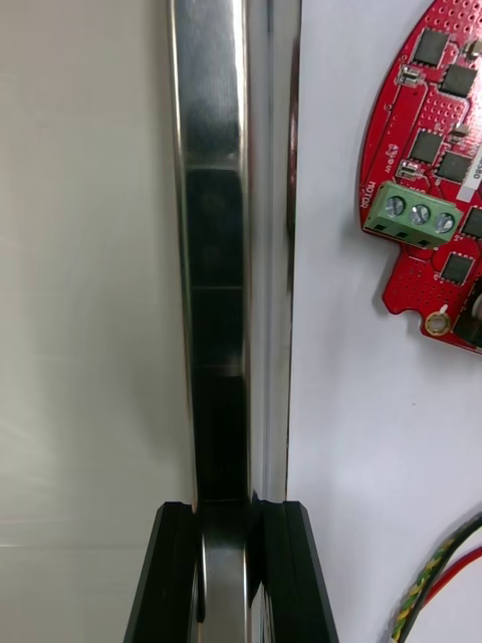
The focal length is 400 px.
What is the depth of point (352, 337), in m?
0.105
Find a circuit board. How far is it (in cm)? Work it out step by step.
Location: (432, 181)
Edge pixels: (420, 19), (420, 315)
Size in the image = 315 - 19 = 296 px
Actual size ≈ 6.6 cm
Distance = focal length · actual size / size in the image = 400 · 6.6 / 296 = 8.9 cm
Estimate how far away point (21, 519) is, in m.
0.122
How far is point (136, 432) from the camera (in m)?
0.113
